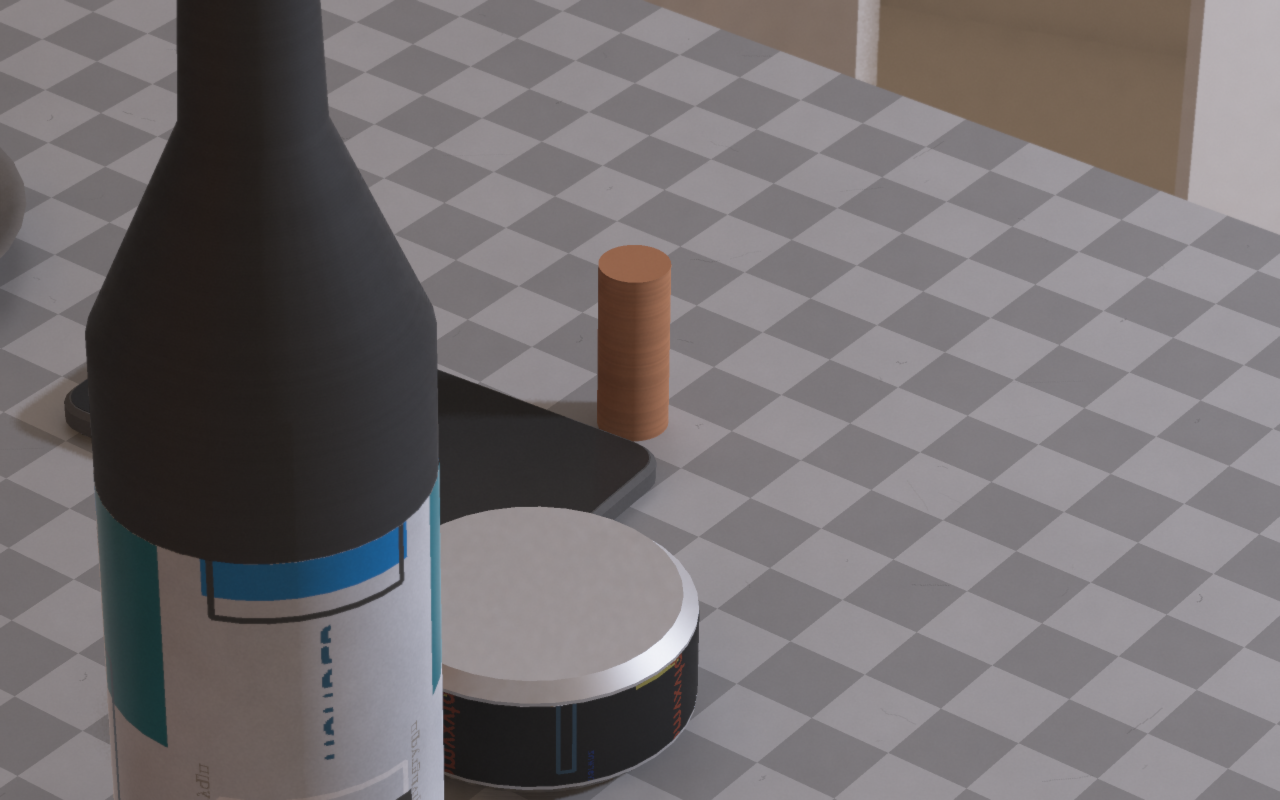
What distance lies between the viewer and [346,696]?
1011 millimetres

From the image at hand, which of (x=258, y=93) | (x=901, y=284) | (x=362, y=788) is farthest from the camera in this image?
(x=901, y=284)

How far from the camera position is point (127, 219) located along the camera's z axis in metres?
1.40

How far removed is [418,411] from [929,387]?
1.178 feet

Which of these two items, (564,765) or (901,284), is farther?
(901,284)

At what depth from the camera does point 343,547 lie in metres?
0.99

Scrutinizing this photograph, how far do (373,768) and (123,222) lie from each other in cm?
40.7

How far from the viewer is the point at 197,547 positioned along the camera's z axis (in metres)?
0.99

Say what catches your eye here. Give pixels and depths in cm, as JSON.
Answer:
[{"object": "can", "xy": [561, 649], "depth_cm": 115.6}]

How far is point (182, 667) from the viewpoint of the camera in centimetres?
100.5

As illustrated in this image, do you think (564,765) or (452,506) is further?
(452,506)

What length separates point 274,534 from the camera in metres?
0.98

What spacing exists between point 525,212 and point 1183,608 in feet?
0.90

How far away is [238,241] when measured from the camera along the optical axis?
0.96 metres

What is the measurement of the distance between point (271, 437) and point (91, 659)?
0.26m

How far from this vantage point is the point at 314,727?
1.01 m

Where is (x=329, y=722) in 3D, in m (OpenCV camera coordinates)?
(-0.068, 0.071, 1.012)

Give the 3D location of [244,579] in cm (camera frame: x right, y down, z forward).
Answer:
(-8.5, 3.8, 98.8)
